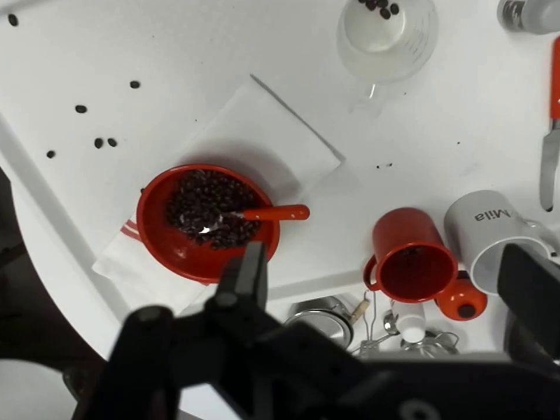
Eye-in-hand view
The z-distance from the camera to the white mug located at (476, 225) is 18.0 inches.
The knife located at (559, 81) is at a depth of 16.7 inches.
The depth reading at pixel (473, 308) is 21.0 inches.
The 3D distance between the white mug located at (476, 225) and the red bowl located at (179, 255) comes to 13.7 inches.
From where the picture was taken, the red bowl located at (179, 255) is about 21.0 inches away.
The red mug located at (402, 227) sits 19.0 inches from the camera.
